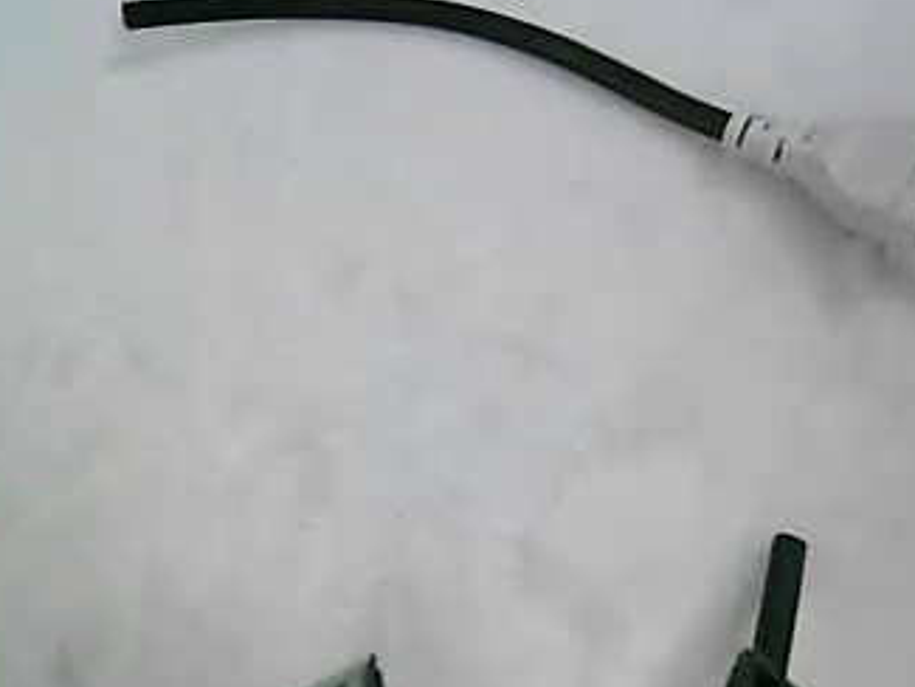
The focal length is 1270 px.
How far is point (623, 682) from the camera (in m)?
0.194
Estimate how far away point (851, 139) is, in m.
0.209
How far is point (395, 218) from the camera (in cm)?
23.7
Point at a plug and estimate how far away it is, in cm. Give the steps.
Position in the image: (885, 175)
Edges: (878, 242), (898, 120)
Apparent size = sqrt((898 - 878)**2 + (242 - 120)**2) = 124 px
True size ~ 2.1 cm
Distance = focal length * true size / apparent size = 1270 * 2.1 / 124 = 21.5 cm
